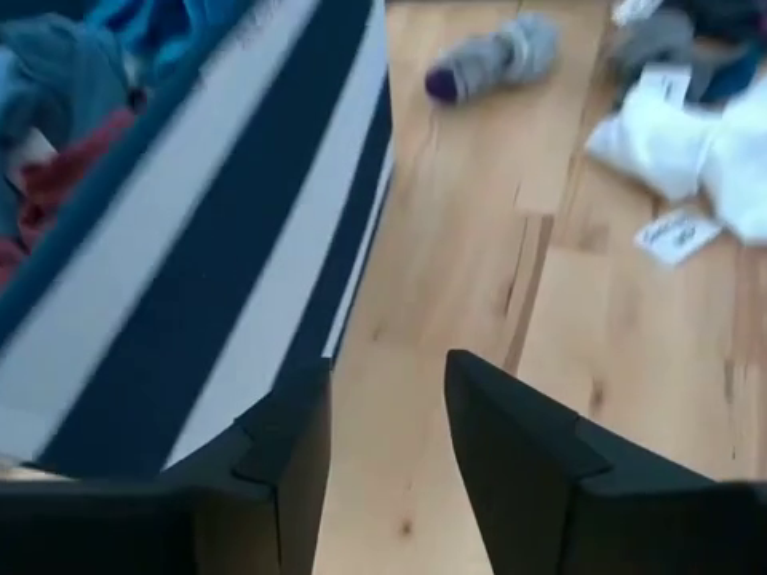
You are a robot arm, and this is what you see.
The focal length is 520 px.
* **the teal garment at column 42, row 82 fingertip range:** 273 mm
